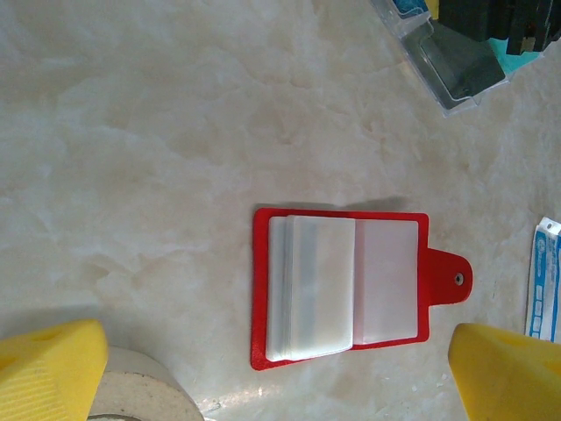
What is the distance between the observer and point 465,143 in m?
0.372

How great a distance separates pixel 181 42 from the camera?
20.6 centimetres

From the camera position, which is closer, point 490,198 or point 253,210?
point 253,210

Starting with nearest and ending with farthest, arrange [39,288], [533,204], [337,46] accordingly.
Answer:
[39,288] → [337,46] → [533,204]

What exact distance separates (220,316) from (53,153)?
5.05 inches

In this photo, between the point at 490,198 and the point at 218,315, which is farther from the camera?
the point at 490,198

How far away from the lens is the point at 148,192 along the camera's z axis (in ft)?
0.633

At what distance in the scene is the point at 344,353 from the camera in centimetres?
26.9

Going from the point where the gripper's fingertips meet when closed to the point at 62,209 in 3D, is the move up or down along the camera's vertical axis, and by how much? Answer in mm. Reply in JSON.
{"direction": "up", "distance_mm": 36}

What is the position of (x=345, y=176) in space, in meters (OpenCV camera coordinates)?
(0.056, -0.029, 0.274)

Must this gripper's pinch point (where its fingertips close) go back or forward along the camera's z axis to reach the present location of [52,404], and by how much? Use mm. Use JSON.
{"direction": "back", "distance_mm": 20}

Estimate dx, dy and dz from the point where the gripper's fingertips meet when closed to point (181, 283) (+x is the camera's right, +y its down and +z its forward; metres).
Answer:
(-0.056, 0.007, 0.108)

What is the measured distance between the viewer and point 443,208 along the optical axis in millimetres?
346

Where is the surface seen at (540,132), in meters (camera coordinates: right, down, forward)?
(0.373, -0.113, 0.478)

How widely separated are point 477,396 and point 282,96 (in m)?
0.210

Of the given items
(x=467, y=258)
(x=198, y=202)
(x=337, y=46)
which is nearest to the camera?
(x=198, y=202)

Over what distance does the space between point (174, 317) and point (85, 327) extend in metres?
0.119

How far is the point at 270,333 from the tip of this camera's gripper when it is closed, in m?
0.138

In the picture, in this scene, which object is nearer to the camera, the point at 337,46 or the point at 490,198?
the point at 337,46

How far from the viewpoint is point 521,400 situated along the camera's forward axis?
68 millimetres

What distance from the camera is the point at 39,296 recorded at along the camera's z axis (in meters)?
0.164

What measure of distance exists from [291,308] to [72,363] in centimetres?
16.0

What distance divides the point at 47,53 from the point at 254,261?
159 millimetres

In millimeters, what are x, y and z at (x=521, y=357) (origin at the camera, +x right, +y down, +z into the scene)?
(51, 30, 70)

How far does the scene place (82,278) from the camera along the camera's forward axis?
0.174 m

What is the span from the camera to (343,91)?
276 millimetres

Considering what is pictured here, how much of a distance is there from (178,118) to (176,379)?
15.2 centimetres
